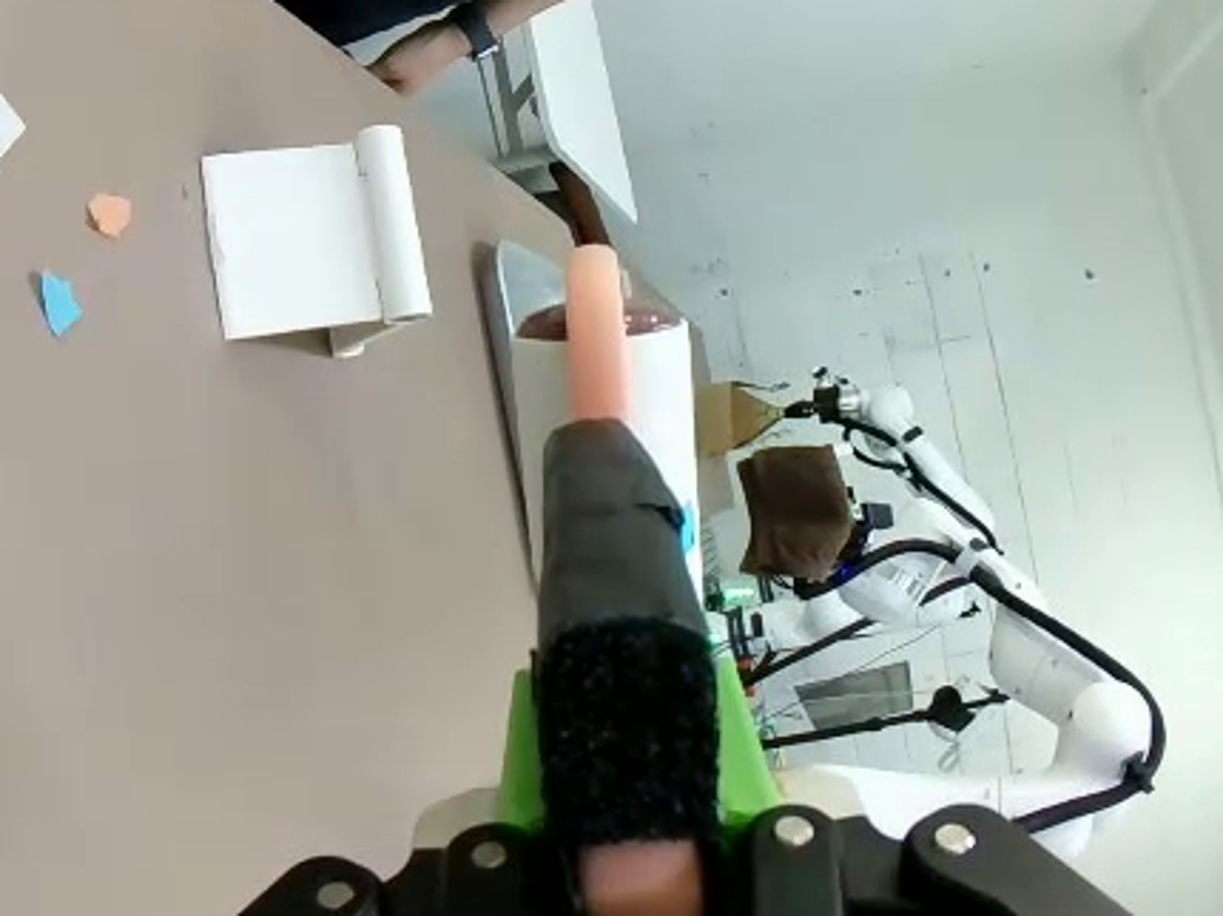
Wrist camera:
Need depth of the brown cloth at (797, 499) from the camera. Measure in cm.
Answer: approx. 115.1 cm
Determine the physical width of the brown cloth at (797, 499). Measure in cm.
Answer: approx. 11.7 cm
